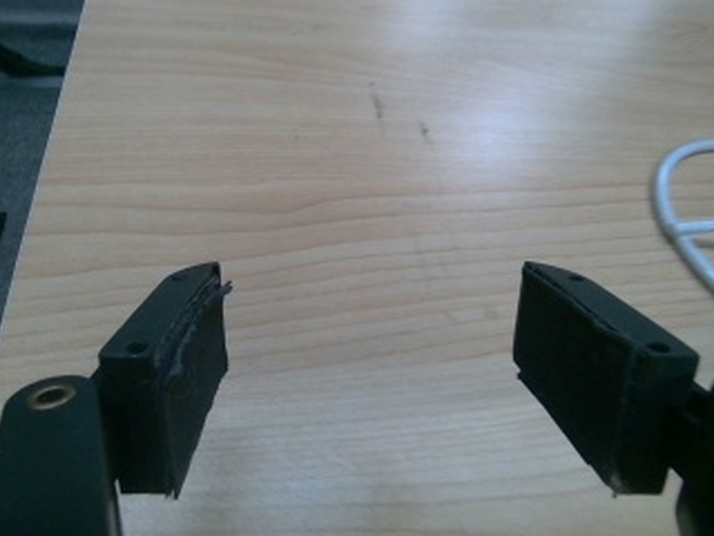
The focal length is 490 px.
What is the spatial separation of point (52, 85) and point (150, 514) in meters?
1.27

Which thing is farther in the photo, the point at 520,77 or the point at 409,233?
the point at 520,77

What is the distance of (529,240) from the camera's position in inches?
8.20

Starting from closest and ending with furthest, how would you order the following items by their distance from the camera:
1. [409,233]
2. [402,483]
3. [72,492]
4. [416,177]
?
[72,492]
[402,483]
[409,233]
[416,177]

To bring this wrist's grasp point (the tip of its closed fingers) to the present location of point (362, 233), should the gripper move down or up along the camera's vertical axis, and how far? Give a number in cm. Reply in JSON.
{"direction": "up", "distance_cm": 2.1}

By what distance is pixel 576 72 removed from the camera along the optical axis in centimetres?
29.6

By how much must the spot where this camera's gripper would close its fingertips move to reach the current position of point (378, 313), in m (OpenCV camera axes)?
(0.007, 0.009, 0.060)

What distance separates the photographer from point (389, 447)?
14.7 cm

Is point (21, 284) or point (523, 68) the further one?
point (523, 68)

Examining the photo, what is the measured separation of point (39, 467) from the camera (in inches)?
2.00

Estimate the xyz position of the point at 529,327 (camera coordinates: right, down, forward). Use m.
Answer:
(0.035, 0.012, 0.102)

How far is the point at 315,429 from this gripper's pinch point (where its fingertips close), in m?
0.05

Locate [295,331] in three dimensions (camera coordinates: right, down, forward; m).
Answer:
(-0.021, 0.022, 0.164)

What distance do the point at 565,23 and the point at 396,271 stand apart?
252mm

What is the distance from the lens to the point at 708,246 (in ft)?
0.73

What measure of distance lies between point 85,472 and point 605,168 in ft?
0.84

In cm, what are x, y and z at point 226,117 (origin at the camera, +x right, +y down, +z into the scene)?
(-6.1, -7.0, 22.2)

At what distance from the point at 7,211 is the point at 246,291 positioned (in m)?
0.95

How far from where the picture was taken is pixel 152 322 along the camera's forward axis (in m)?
0.07

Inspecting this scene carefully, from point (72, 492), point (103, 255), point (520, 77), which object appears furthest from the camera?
point (520, 77)

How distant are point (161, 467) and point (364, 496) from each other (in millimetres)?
84

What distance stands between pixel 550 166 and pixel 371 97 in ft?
0.31

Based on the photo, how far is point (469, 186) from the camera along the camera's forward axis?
0.22 m

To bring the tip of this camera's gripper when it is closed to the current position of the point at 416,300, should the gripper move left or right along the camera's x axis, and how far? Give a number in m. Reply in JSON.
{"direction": "right", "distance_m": 0.021}

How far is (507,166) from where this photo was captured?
234 mm

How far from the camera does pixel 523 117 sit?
260mm

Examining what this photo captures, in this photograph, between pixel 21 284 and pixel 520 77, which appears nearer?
pixel 21 284
